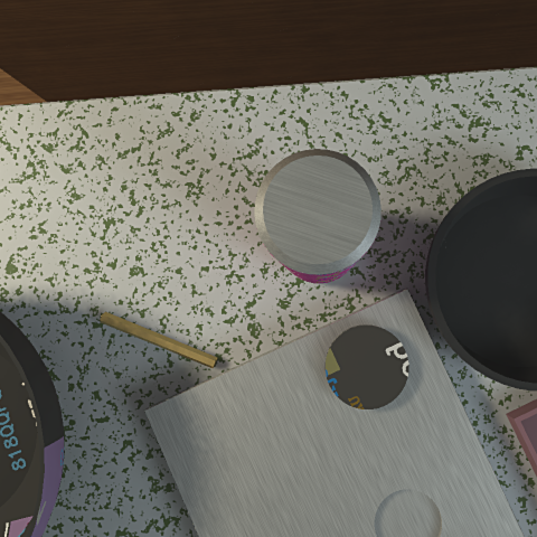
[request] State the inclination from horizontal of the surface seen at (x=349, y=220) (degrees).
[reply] 0
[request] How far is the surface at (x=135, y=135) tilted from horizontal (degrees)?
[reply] 0
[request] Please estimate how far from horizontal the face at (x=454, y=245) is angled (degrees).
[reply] 0
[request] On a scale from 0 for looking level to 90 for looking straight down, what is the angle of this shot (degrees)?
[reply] 83
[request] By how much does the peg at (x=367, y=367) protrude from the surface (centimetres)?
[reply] 0.6
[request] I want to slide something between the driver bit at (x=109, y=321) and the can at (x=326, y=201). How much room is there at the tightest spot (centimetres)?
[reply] 7.5
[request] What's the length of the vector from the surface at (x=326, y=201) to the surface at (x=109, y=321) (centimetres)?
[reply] 19.8
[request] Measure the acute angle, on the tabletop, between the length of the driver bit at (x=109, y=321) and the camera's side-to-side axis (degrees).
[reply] 22
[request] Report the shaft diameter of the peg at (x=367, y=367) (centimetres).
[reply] 5.2
